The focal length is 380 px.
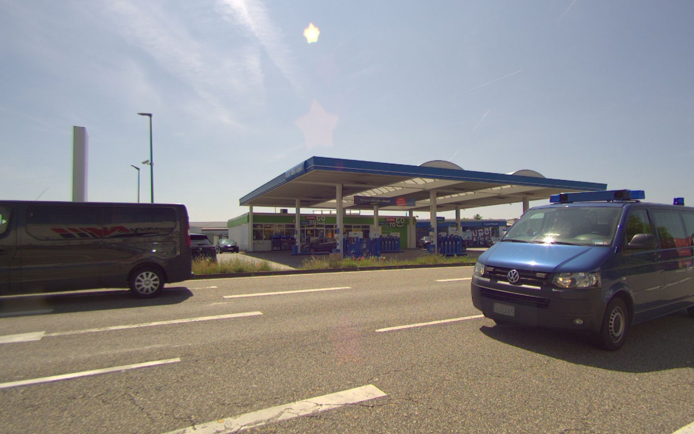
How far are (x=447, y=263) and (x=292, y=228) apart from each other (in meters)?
27.7

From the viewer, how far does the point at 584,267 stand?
5.33 meters

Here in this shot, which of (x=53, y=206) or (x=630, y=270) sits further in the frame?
(x=53, y=206)

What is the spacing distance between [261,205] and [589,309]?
36577 millimetres

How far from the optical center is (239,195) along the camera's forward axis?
129 feet

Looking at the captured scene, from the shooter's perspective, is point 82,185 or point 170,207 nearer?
point 170,207

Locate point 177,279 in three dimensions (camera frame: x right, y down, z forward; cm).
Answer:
(-366, 129, 819)

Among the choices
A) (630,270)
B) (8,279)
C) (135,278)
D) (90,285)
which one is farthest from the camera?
(135,278)

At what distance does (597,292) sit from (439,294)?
3.26m

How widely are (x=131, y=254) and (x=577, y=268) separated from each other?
315 inches

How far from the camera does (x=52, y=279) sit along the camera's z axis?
7.18 m

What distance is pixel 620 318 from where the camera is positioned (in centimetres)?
507

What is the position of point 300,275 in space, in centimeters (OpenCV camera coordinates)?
(-126, 152, 1040)

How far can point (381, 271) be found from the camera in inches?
451

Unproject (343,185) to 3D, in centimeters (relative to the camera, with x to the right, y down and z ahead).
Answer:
(-32, -244, 3115)

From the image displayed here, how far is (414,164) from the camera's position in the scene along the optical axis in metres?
23.5

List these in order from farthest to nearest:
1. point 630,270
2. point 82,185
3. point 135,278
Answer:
point 82,185, point 135,278, point 630,270

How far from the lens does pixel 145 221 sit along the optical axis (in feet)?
26.1

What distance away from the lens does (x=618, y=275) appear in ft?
17.0

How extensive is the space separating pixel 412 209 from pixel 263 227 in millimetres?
18948

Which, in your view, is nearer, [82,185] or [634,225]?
[634,225]

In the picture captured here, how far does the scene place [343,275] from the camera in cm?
1047

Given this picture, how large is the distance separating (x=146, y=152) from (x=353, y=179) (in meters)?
13.0
